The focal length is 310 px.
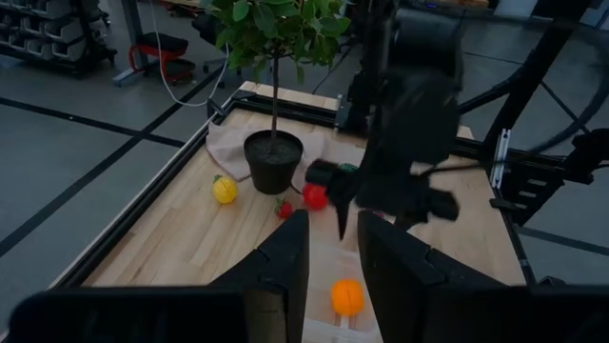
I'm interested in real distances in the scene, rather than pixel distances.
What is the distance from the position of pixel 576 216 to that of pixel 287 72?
2.472m

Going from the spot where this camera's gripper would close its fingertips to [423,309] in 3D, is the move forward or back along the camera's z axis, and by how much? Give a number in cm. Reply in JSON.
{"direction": "back", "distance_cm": 5.0}

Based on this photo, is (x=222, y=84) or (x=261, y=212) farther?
(x=222, y=84)

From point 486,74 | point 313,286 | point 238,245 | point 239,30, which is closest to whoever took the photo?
point 239,30

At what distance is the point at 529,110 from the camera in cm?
315.4

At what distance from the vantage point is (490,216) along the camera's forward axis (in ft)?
2.258

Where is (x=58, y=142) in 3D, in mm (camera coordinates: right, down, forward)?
(-1603, -207, 1971)

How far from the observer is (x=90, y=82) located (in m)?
2.595

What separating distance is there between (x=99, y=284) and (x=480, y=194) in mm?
796

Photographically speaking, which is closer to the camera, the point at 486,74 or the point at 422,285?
the point at 422,285

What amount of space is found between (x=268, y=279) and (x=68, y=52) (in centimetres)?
323.3

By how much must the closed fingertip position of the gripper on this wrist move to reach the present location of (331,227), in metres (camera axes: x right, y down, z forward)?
(0.039, 0.085, 0.502)

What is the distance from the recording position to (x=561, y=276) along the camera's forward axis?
1637 mm

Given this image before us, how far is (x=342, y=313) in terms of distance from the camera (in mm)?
455

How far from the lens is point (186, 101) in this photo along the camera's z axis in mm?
2540

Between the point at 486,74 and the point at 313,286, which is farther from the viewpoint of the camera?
the point at 486,74

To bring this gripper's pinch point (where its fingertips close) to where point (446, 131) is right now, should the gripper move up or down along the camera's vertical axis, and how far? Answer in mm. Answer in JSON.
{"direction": "up", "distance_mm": 56}

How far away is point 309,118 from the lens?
89.7 cm

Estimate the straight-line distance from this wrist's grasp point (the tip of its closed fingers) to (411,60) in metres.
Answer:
0.261

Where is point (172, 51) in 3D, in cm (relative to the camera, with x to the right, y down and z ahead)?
(-113.4, -103.7, 259.4)

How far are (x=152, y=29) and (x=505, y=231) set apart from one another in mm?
3229

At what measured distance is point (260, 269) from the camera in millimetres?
65

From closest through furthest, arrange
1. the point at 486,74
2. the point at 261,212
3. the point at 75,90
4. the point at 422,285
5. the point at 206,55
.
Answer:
1. the point at 422,285
2. the point at 261,212
3. the point at 75,90
4. the point at 206,55
5. the point at 486,74

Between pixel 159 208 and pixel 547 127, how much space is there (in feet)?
11.555

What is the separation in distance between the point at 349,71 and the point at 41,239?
2.913m

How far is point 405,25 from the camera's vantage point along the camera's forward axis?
0.998 feet

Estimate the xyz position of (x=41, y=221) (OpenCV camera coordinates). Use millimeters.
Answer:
(-1314, 233, 1510)
